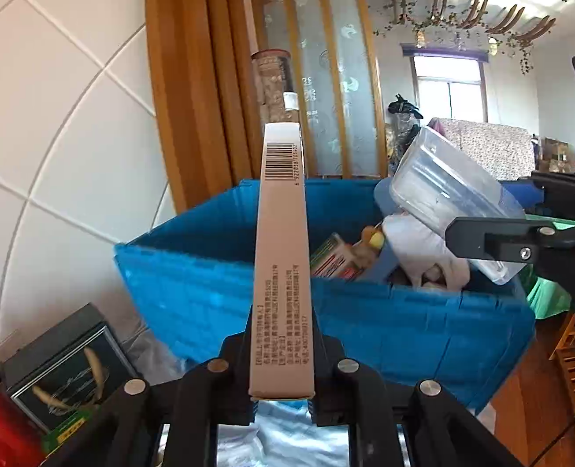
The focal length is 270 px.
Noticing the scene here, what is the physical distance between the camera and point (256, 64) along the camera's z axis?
1108 millimetres

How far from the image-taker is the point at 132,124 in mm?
666

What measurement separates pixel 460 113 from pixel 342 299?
4391 mm

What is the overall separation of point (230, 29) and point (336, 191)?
79.8 centimetres

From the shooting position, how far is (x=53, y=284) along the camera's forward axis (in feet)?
1.531

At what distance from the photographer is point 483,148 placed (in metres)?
2.622

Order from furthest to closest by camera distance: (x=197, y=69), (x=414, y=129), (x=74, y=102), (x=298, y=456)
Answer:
(x=414, y=129) → (x=197, y=69) → (x=74, y=102) → (x=298, y=456)

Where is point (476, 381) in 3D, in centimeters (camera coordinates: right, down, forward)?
(18.6, 14.0, 18.5)

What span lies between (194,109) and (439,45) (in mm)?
3529

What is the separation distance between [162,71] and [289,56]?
0.788m

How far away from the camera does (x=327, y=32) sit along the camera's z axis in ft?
3.889

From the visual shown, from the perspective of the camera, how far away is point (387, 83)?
327.9cm

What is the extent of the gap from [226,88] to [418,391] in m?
0.994

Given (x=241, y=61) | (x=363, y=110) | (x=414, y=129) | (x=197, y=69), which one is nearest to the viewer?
(x=197, y=69)

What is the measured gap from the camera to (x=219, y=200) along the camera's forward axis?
624mm

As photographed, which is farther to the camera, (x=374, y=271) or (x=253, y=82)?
(x=253, y=82)

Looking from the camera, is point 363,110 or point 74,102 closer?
point 74,102

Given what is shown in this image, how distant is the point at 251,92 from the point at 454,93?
3773 millimetres

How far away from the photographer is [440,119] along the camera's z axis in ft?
9.553

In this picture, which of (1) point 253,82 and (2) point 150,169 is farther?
(1) point 253,82

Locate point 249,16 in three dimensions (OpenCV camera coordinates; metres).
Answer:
(-0.205, -1.268, 1.185)

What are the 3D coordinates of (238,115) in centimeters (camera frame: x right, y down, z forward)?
(-17.9, -43.7, 92.6)

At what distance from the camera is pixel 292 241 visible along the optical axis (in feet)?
0.285
